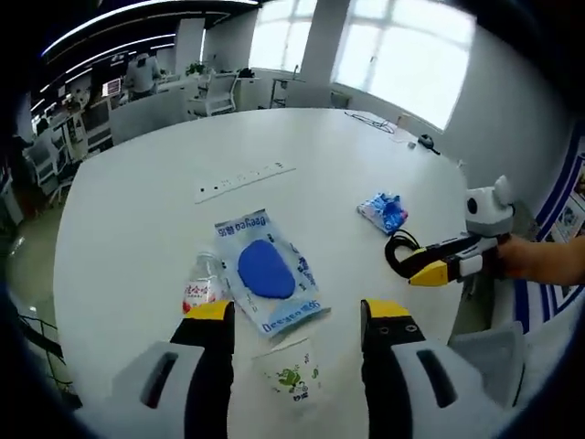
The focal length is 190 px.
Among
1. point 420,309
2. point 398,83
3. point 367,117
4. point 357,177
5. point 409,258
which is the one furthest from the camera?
point 398,83

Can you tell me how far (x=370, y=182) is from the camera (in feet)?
1.89

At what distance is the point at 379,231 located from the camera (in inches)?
16.43

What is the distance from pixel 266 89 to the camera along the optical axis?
9.578ft

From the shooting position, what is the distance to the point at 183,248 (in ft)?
0.97

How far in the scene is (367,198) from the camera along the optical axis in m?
0.51

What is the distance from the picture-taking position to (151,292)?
223mm

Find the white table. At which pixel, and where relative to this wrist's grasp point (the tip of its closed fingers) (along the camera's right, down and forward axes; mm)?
(138, 210), offset (-358, -66, 200)

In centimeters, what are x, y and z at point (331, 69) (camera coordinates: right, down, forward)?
(48.0, -214.0, 214.5)

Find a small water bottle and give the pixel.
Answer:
(203, 285)

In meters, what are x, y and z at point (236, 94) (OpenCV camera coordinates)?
(-1.008, -2.003, 2.567)

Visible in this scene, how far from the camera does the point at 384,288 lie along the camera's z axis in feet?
1.02

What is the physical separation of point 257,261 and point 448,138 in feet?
7.74

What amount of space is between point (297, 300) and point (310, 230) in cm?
15.4

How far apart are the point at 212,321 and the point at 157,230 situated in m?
0.33

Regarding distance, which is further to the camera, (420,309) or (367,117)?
(367,117)

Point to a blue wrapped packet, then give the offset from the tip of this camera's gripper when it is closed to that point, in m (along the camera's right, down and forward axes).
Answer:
(384,211), offset (0.214, -0.065, 0.315)

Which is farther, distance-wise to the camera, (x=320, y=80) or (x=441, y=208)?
(x=320, y=80)

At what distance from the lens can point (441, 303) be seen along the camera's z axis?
295 millimetres

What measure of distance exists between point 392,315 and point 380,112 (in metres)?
2.59
